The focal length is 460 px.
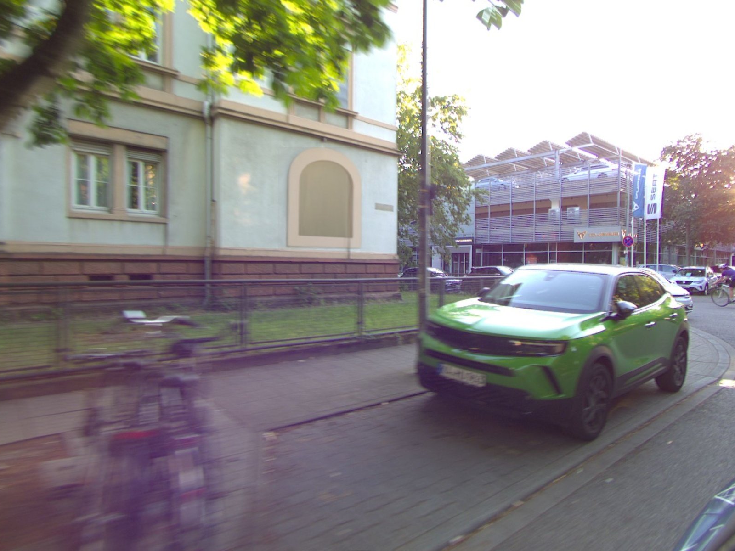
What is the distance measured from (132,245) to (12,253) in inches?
86.8

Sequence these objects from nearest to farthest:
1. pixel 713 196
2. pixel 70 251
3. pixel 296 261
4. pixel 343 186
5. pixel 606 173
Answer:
pixel 70 251, pixel 296 261, pixel 343 186, pixel 713 196, pixel 606 173

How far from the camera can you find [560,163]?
4130 centimetres

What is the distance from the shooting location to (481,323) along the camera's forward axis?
420 centimetres

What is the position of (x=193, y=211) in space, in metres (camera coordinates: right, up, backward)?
(-4.35, 1.54, -11.32)

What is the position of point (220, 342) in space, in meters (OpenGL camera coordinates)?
(-2.09, -0.92, -6.45)

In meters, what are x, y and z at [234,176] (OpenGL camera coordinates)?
(-3.33, 2.39, -11.37)

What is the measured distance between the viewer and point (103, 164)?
10.3 metres

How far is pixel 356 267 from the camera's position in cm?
1389

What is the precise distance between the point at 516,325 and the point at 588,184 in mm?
33733

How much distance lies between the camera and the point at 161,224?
10874 millimetres

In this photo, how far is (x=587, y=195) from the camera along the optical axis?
129 ft

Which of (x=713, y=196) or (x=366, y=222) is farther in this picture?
(x=713, y=196)

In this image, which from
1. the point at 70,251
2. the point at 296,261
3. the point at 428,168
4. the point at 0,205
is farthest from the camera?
the point at 296,261

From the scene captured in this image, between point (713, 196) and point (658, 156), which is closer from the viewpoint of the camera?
point (713, 196)

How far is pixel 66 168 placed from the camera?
959 centimetres

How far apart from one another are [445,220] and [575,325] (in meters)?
20.7

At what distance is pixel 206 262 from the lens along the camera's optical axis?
11256 mm

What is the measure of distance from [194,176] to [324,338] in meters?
6.75

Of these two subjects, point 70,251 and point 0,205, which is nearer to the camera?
point 0,205

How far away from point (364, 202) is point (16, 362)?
1034cm

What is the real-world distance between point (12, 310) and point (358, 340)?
7087mm

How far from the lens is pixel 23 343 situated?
232 inches
